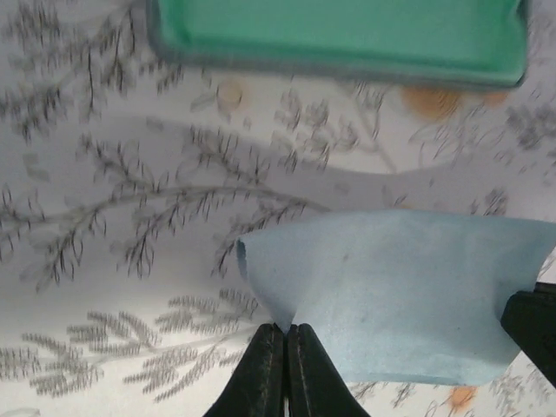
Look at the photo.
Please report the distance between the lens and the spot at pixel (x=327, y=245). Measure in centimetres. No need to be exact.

Roughly 12 centimetres

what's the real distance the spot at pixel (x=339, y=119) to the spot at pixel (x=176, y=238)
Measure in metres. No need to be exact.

Roughly 0.08 metres

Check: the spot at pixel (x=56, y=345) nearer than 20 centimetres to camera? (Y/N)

Y

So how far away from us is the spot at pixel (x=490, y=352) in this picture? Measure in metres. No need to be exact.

Roughly 0.15 metres

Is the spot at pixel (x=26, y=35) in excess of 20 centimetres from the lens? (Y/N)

N

